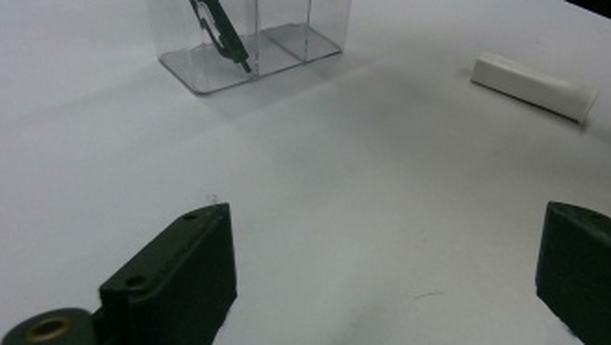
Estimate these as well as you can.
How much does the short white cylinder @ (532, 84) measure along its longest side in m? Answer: 0.087 metres end to end.
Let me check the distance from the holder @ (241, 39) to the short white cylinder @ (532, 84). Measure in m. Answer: About 0.207 metres, straight-line.
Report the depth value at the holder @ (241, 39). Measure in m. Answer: Maybe 0.245 metres.
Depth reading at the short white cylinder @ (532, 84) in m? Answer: It's roughly 0.296 metres from the lens.
